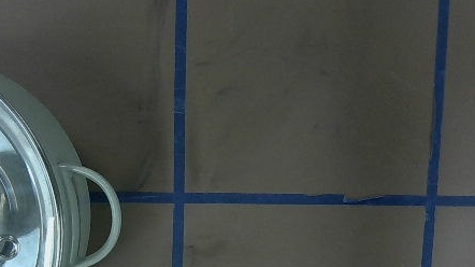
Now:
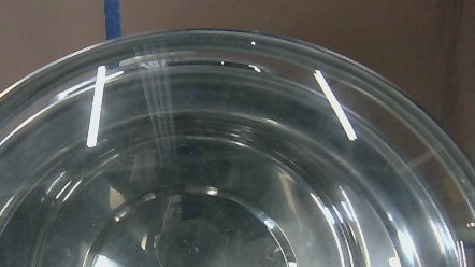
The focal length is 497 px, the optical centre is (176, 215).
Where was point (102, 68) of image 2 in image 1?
out of view
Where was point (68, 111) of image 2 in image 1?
out of view
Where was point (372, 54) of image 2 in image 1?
[96, 51]
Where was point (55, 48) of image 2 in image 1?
out of view
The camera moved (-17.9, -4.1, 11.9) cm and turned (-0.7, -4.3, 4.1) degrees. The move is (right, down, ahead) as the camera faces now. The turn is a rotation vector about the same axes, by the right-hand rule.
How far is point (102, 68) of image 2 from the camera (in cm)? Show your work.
Match in image 1: out of view, so can't triangulate
Depth ~ 19.9 cm
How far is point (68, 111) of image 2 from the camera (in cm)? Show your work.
Match in image 1: out of view, so can't triangulate
Depth ~ 20.9 cm
